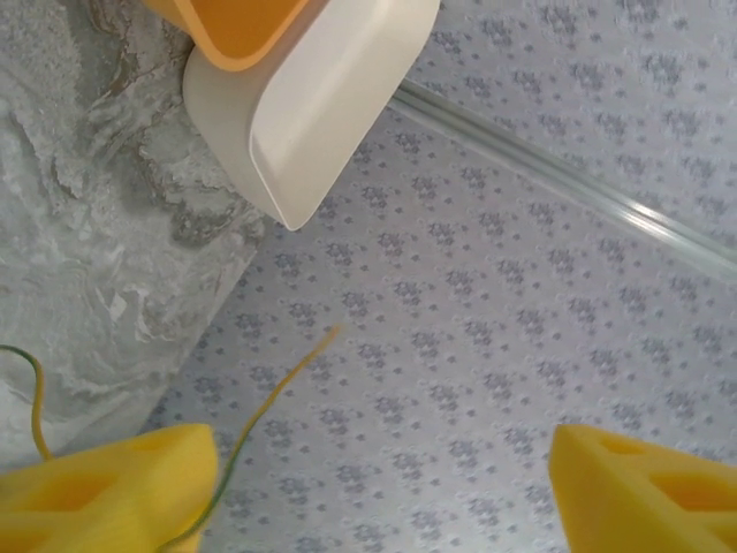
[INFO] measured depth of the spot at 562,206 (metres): 0.766
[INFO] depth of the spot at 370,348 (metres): 0.718
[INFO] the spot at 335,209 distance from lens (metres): 0.766
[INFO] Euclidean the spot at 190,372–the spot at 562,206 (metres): 0.669
